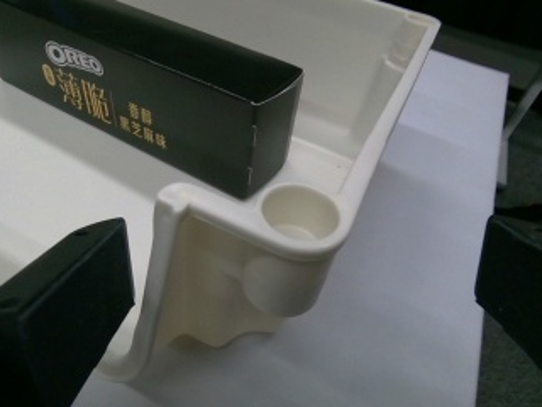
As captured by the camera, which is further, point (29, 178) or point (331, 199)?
point (29, 178)

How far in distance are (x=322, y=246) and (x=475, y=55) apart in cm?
190.3

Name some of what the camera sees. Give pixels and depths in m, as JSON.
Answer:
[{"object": "black box", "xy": [143, 102], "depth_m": 0.180}]

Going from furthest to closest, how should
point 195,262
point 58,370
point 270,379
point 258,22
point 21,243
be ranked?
point 258,22, point 21,243, point 270,379, point 195,262, point 58,370

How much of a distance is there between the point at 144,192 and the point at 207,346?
8.6 cm

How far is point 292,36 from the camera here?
23.4 centimetres

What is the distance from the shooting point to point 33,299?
58mm

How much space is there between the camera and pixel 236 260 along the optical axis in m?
0.081

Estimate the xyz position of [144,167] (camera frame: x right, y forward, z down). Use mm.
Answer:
(-67, 197, -19)

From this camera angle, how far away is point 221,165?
179mm

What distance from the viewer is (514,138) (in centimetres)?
179.6

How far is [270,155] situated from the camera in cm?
18.2

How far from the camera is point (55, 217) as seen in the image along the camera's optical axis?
16.4cm

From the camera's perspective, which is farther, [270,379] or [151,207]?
[151,207]

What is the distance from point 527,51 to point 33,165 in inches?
74.96

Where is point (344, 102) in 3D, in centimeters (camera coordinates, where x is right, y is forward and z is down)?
(4.8, 24.1, -6.6)

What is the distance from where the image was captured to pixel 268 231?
0.225ft

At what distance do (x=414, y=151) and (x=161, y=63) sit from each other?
0.575 feet
